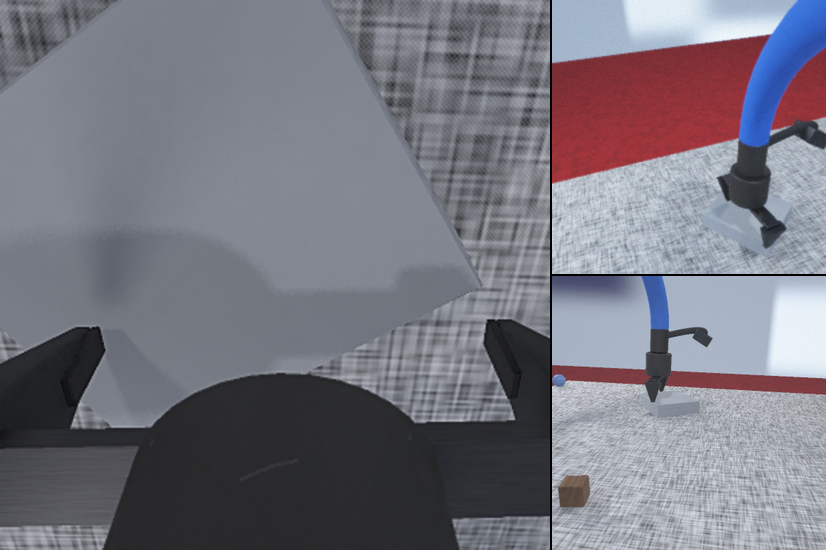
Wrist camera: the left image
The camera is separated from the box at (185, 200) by 149 mm.
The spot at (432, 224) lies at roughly 149 mm from the camera.
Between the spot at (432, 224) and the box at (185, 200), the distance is 64 mm.
